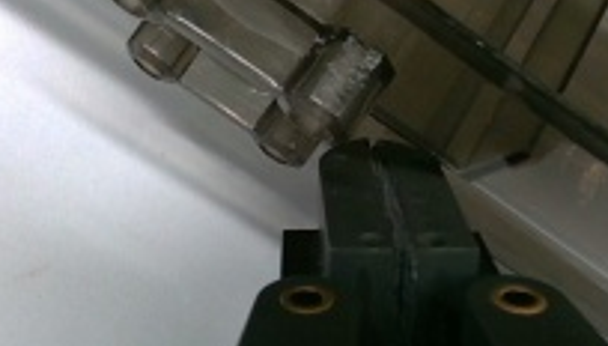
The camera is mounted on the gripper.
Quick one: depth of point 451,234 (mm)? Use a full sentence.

The estimated depth of point 451,234 from the camera is 79 mm.

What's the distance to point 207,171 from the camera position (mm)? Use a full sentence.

The z-distance from the camera to point 207,171 is 124 mm.

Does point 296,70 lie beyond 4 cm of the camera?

yes

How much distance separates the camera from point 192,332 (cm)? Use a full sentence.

From where the picture was taken, point 192,332 is about 12.0 cm away.

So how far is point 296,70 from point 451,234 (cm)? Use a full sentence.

Point 296,70 and point 451,234 sit about 2.9 cm from each other.

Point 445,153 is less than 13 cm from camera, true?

yes

